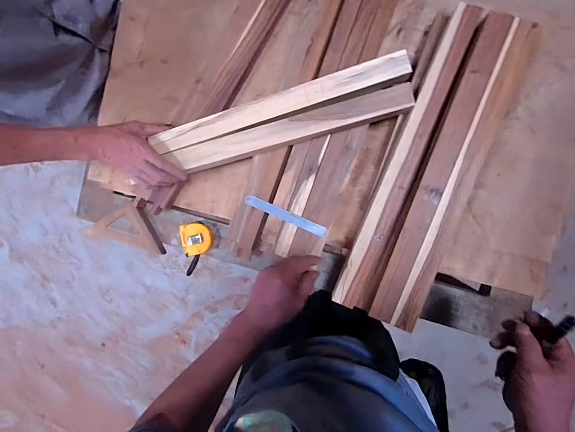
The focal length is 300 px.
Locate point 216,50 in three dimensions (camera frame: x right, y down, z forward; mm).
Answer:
(-145, -339, 610)

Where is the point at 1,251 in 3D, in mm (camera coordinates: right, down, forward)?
(-1458, 180, 1521)

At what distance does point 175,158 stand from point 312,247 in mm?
317

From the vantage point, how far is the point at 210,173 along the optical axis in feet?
2.113

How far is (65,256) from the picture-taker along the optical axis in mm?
1477

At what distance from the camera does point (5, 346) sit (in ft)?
5.082

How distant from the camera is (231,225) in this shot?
1.979 ft

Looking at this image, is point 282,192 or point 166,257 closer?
point 282,192

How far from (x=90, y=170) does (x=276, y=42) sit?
1.611 feet

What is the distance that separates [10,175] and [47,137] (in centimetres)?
142.6

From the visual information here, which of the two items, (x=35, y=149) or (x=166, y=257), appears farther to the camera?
(x=166, y=257)

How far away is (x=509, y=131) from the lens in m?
0.561

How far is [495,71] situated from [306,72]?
1.042ft

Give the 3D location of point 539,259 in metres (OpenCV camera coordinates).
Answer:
(0.473, 0.082, 0.559)

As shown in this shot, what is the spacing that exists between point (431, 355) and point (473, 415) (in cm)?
24.6

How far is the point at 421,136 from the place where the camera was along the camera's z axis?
0.518 m

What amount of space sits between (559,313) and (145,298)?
1.793 metres

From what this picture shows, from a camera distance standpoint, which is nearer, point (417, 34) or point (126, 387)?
point (417, 34)

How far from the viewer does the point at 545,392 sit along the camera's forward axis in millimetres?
351

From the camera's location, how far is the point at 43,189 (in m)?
1.501

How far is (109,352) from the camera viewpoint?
1.485 metres

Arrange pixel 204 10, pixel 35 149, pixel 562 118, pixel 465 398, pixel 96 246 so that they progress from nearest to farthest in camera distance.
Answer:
pixel 35 149
pixel 562 118
pixel 204 10
pixel 465 398
pixel 96 246

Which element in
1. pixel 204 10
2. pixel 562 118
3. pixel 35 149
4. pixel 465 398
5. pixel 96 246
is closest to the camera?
pixel 35 149
